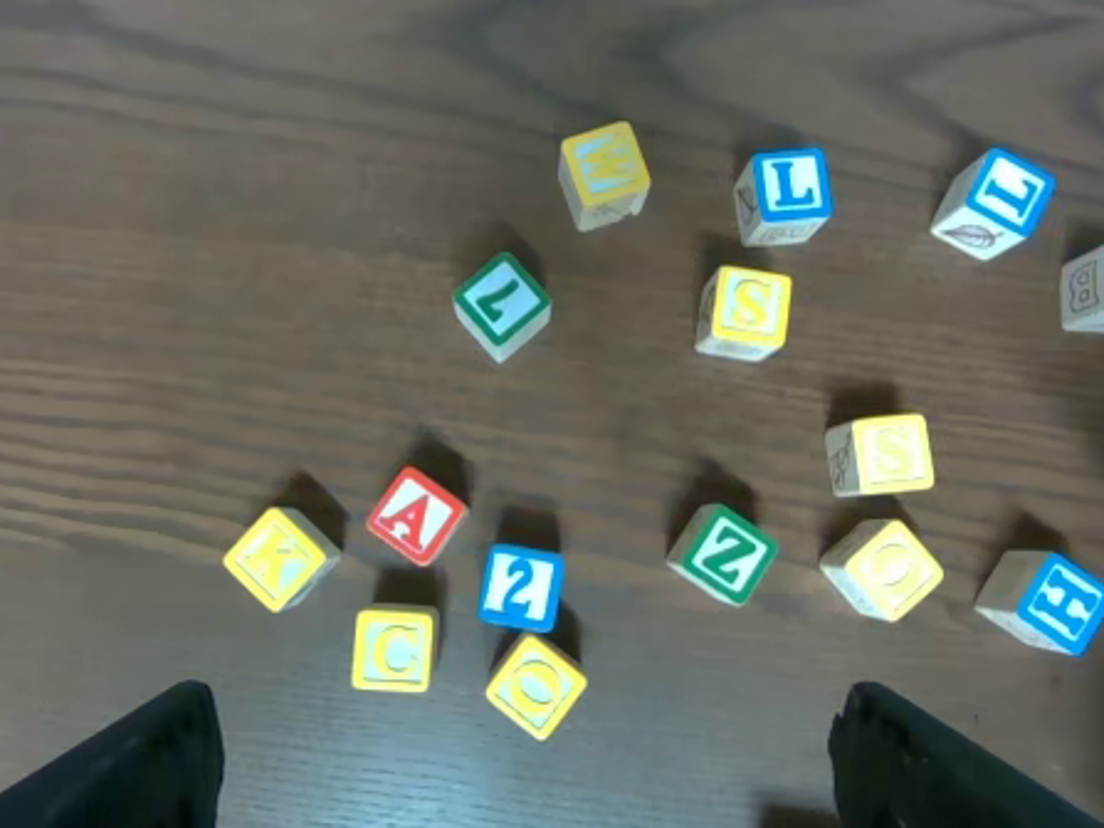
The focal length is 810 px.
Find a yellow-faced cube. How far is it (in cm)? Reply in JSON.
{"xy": [539, 680], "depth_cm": 30.9}
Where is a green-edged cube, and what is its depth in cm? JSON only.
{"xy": [500, 300], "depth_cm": 32.5}
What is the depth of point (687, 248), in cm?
35.9
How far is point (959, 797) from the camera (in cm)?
6.9
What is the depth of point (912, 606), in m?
0.31
